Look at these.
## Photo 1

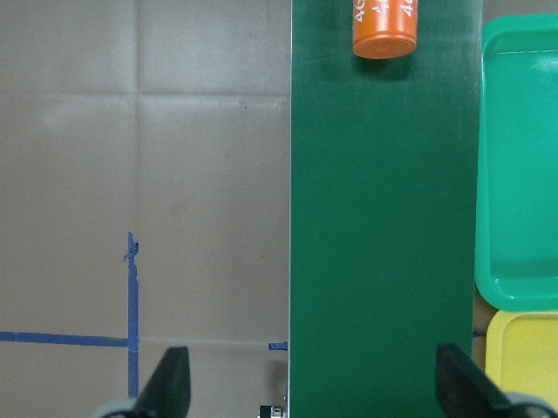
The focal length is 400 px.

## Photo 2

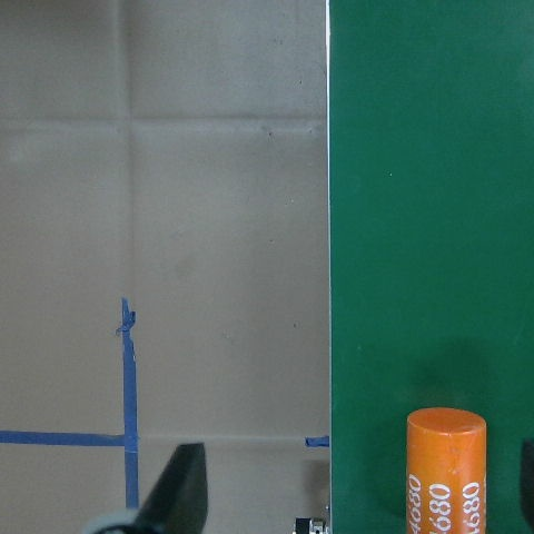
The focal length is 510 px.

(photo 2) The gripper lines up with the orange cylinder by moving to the right.
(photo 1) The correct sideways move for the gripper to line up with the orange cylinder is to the right.
